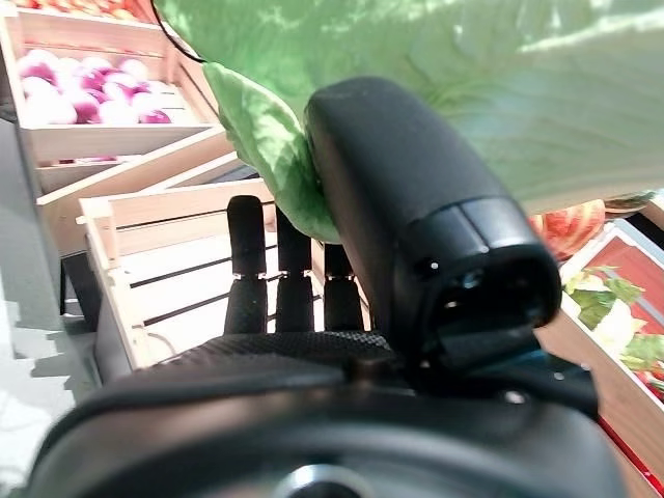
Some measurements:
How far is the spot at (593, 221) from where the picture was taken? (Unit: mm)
422

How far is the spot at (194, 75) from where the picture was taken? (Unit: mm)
860

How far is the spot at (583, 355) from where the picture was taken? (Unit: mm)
360

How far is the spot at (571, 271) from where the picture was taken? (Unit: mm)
441

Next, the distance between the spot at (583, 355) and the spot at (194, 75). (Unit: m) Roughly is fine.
1.02

